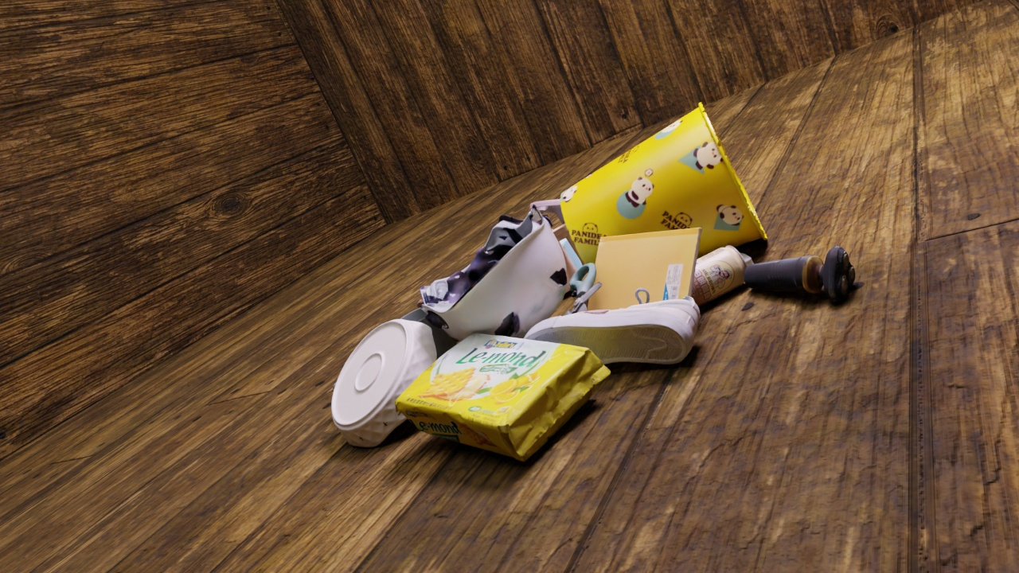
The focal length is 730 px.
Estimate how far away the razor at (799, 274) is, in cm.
88.5
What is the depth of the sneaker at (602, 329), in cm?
91.5
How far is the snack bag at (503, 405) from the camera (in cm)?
88.0
